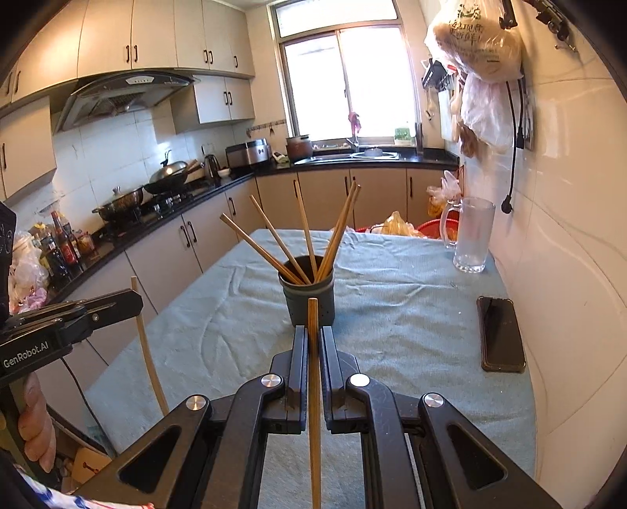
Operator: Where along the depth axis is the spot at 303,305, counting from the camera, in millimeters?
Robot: Around 341 mm.
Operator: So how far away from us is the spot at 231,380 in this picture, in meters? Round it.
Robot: Around 0.31 m.
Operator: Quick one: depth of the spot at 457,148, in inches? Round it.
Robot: Around 45 in.
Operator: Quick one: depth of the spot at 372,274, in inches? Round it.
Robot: Around 19 in.
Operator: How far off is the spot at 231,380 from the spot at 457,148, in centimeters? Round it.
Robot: Around 160 cm.
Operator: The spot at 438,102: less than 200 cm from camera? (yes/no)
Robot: Yes.
